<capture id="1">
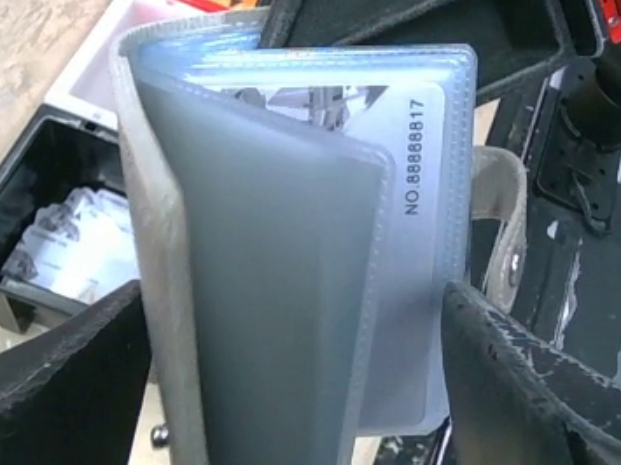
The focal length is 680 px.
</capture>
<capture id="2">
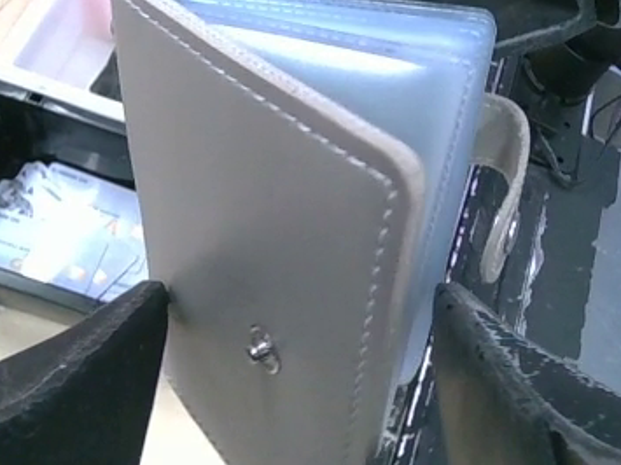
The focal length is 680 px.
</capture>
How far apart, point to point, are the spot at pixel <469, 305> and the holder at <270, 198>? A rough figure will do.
About 2 inches.
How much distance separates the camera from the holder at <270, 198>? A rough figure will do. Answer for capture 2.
About 4 inches.
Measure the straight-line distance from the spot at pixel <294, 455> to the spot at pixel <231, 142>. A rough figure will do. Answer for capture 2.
About 3 inches.
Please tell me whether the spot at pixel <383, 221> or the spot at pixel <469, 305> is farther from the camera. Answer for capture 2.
The spot at pixel <469, 305>.
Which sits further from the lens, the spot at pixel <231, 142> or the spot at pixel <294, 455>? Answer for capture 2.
The spot at pixel <294, 455>.
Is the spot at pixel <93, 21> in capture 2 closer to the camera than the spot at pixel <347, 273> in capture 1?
No.
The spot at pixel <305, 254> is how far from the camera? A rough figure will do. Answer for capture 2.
About 4 inches.
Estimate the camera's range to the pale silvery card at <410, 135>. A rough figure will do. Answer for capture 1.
About 5 inches.
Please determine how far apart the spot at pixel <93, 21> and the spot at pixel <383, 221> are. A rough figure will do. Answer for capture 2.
About 19 inches.
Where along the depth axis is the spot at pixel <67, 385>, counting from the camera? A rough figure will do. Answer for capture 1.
About 4 inches.
